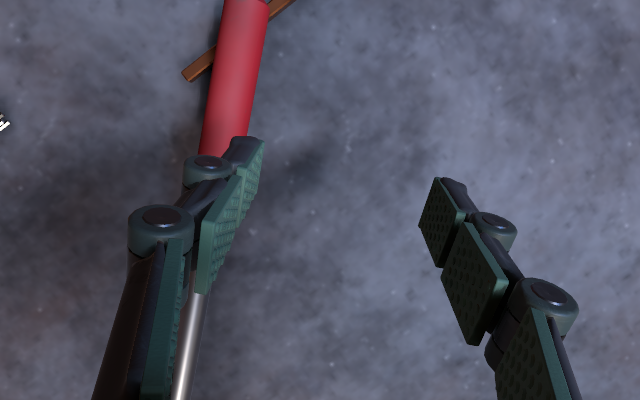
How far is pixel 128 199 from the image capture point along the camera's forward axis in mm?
311

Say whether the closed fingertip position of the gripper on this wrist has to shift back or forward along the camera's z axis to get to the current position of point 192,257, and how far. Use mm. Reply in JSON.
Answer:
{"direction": "back", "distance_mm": 42}

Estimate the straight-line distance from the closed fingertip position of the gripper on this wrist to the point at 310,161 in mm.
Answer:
147

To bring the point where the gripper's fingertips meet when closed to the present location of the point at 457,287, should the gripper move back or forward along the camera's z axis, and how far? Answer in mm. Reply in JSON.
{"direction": "back", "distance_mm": 28}

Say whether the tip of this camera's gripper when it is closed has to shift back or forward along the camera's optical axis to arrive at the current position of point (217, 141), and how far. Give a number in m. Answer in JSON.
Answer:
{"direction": "forward", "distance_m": 0.094}

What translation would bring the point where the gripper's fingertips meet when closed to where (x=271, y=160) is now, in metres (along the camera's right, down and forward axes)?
(-0.044, -0.030, 0.142)

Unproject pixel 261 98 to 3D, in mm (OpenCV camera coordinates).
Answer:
(-41, -71, 307)

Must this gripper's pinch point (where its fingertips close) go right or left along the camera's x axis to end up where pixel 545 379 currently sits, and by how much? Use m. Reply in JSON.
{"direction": "right", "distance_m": 0.036}

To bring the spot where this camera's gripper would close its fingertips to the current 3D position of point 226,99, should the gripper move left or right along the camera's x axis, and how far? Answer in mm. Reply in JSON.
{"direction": "left", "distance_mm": 65}

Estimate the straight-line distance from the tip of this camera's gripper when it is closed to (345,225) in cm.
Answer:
15.1

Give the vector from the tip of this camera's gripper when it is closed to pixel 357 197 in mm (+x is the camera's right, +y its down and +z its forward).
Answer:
(18, -3, 148)

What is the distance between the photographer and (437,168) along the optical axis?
1.045 ft

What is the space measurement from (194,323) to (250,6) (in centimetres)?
19.8

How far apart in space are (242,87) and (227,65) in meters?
0.01

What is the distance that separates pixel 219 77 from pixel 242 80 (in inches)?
0.54

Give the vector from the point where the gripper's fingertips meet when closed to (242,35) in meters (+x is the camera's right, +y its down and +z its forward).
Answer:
(-0.055, -0.098, 0.088)

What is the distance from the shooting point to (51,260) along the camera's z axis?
0.31 meters

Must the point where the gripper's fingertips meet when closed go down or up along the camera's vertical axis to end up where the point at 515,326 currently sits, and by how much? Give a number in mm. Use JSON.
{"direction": "down", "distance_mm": 32}

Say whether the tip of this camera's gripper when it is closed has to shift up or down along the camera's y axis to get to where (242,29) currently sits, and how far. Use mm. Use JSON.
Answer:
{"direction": "up", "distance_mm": 101}

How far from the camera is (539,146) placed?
0.32 metres
